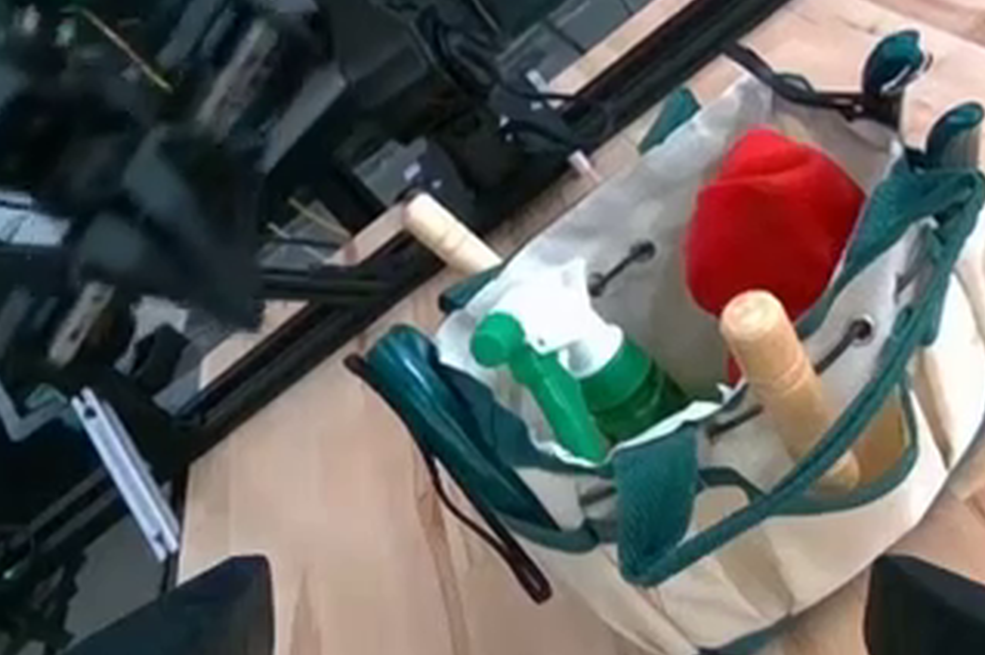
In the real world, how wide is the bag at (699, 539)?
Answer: 8.4 inches
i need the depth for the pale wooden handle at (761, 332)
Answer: 9.6 inches
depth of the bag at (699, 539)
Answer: 11.3 inches
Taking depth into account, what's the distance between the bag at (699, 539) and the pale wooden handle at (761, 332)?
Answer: 2.8 inches
